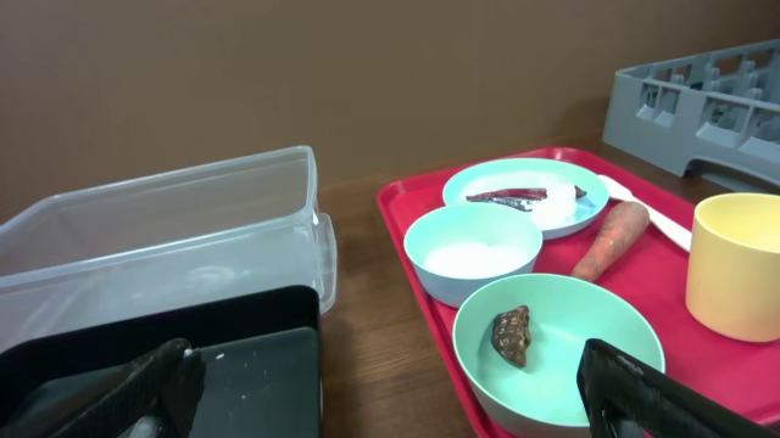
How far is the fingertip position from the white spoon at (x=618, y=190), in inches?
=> approximately 17 inches
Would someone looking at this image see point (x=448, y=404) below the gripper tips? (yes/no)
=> yes
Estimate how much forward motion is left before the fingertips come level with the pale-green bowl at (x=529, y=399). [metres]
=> approximately 0.11 metres
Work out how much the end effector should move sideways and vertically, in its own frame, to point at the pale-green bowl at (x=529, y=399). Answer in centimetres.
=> right by 9 centimetres, down by 15 centimetres
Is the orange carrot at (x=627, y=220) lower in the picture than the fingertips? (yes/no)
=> no
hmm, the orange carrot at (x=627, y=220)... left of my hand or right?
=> right
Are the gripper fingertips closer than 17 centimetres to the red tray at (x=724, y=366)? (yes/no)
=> no
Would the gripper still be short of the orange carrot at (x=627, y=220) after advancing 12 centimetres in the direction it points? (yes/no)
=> yes
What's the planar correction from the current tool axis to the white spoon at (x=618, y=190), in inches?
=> right by 10 inches, down by 4 inches
